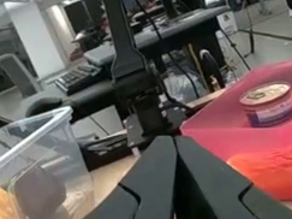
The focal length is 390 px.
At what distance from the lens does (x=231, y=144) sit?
509mm

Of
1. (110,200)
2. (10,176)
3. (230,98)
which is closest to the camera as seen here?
(110,200)

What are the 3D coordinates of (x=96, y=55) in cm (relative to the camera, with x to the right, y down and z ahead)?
(-18.3, -19.9, 144.3)

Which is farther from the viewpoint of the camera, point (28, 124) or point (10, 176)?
point (28, 124)

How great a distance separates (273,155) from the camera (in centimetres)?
44.9

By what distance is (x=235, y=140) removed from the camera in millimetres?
502

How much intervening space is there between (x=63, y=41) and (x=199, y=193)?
4.621m

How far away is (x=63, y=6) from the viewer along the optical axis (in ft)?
14.698

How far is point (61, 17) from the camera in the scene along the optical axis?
449.3 centimetres

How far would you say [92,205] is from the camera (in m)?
0.635

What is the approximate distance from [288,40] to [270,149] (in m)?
4.105

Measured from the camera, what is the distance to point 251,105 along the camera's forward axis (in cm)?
63.7

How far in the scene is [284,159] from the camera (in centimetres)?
43.4

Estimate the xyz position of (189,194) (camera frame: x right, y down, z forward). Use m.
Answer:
(0.009, 0.018, 0.084)

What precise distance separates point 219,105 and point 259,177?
9.40 inches

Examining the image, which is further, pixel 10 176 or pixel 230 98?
pixel 230 98

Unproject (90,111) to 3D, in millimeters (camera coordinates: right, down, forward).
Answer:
(-166, 4, 1173)

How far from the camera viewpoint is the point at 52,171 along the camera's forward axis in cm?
57.6

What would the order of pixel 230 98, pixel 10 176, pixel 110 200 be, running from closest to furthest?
pixel 110 200, pixel 10 176, pixel 230 98

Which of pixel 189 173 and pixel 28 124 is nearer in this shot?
pixel 189 173

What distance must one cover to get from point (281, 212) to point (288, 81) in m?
0.694

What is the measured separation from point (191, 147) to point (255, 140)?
40.2 centimetres

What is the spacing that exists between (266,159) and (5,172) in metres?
0.320
